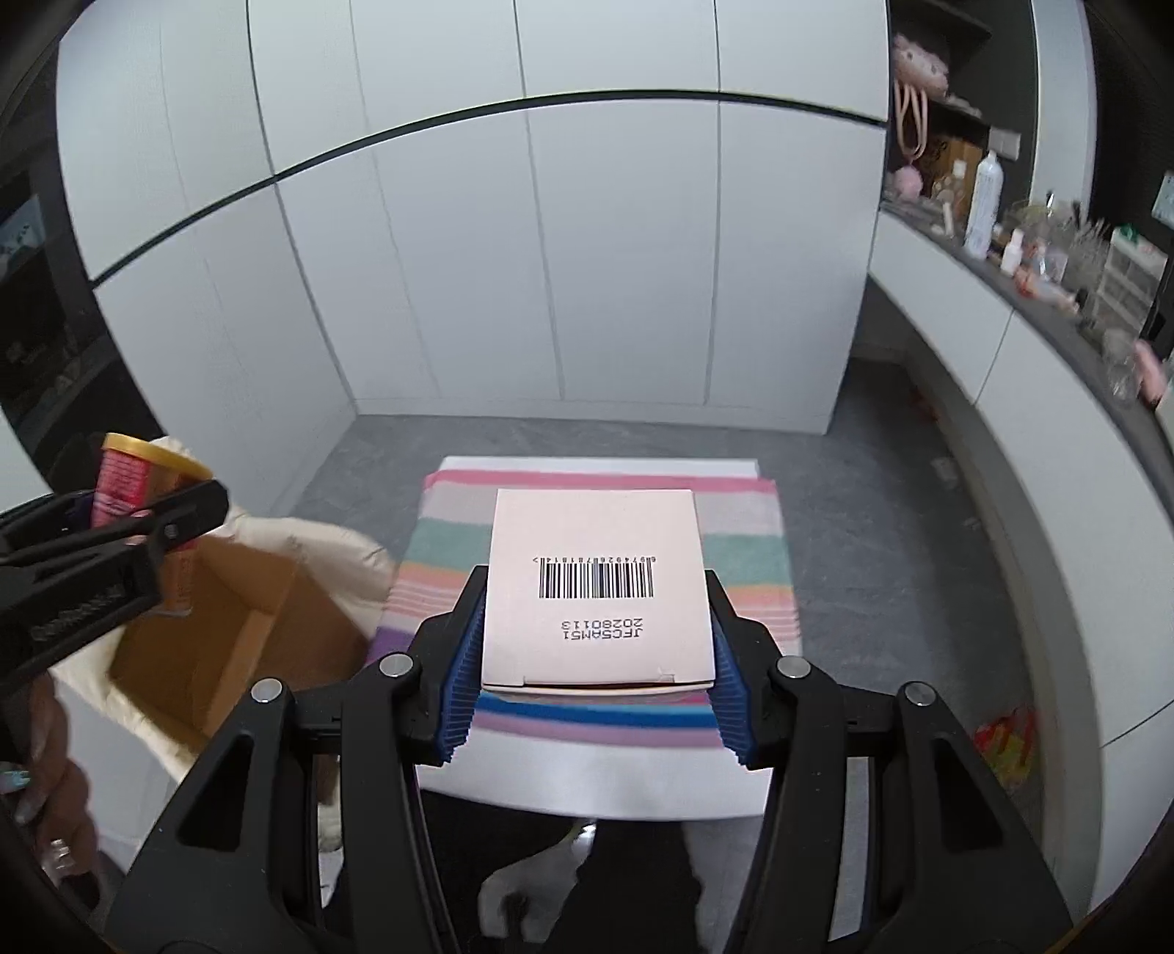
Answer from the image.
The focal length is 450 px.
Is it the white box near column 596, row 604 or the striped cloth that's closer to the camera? white box
